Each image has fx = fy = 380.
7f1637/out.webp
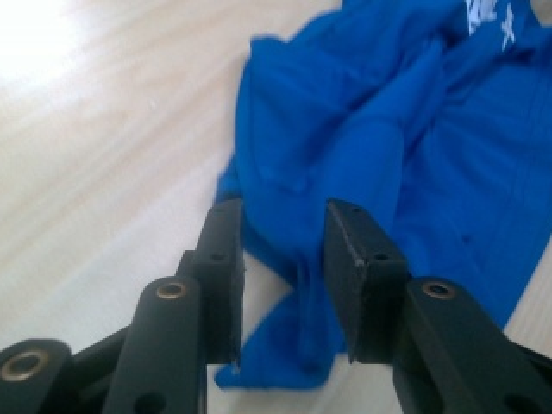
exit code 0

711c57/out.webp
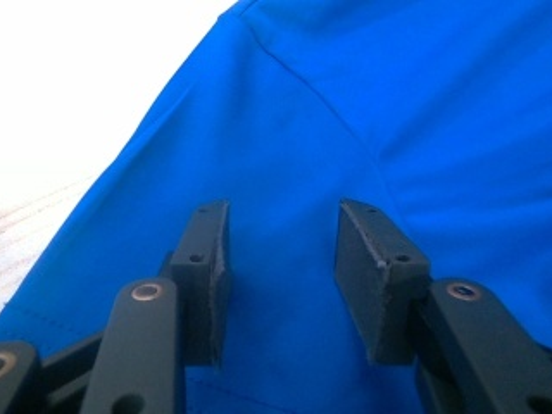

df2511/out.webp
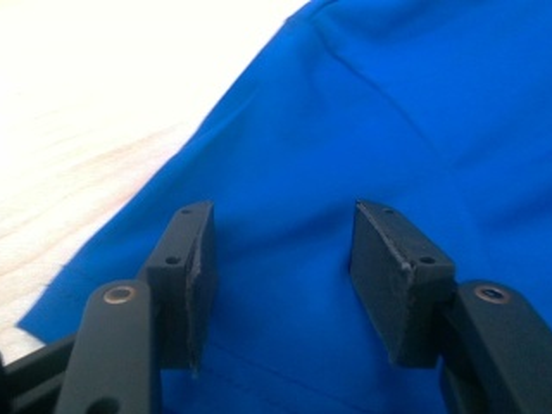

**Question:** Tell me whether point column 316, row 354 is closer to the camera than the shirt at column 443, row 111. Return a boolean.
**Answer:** true

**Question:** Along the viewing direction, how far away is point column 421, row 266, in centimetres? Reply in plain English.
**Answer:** Point column 421, row 266 appears at a camera distance of 7.1 cm.

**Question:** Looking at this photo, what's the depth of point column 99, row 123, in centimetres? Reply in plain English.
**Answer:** The camera depth at point column 99, row 123 is 13.2 cm.

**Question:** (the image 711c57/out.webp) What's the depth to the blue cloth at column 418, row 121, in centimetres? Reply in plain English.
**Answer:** The range from the camera to the blue cloth at column 418, row 121 is 14.1 cm.

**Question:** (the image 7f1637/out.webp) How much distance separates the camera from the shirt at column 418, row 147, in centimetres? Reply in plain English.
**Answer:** The shirt at column 418, row 147 has a depth from the camera of 21.4 cm.

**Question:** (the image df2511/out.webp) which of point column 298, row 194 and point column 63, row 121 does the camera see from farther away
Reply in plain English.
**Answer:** Between point column 298, row 194 and point column 63, row 121, the more distant from the lens is point column 63, row 121.

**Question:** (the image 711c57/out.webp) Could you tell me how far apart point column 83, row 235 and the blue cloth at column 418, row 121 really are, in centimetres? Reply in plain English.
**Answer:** A straight line from point column 83, row 235 to the blue cloth at column 418, row 121 would be 11.9 cm long.

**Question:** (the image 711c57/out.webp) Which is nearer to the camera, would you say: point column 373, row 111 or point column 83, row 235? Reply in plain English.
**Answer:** In the comparison between point column 373, row 111 and point column 83, row 235, the closer to the camera is point column 83, row 235.

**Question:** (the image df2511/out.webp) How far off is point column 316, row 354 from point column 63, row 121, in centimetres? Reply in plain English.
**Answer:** From point column 63, row 121 to point column 316, row 354 it is 11.8 cm.

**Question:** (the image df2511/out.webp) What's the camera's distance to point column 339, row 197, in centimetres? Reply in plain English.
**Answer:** Point column 339, row 197 sits 11.1 cm from the camera.

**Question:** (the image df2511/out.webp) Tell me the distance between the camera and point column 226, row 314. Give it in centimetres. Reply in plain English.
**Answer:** The estimated depth of point column 226, row 314 from the camera is 9.2 cm.

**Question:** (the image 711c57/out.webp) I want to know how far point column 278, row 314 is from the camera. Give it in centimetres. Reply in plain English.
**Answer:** Point column 278, row 314 lies at roughly 9.5 cm from the camera.

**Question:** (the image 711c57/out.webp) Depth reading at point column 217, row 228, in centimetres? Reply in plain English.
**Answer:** In camera coordinates, point column 217, row 228 has a depth of 8.5 cm.

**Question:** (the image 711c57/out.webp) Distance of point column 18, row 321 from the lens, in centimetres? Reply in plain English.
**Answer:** The distance between the lens and point column 18, row 321 is 8.5 cm.

